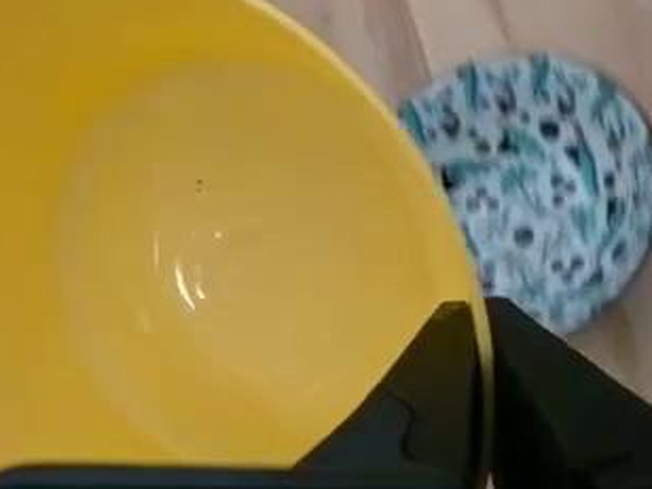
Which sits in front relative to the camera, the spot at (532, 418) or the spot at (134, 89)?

spot at (532, 418)

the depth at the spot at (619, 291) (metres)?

0.212

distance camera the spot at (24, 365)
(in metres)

0.151

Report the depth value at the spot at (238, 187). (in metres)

0.138

